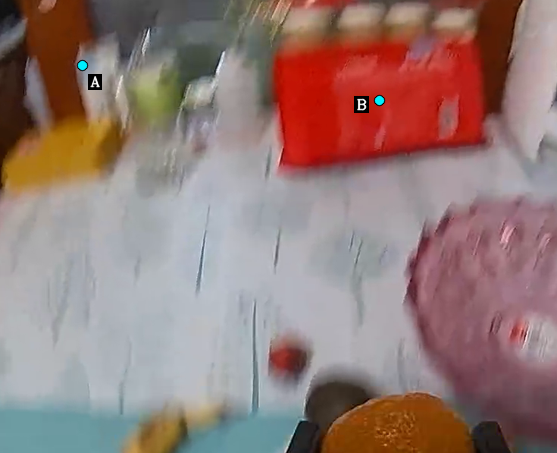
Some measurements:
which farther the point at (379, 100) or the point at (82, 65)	The point at (82, 65).
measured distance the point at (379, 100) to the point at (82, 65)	18.9 in.
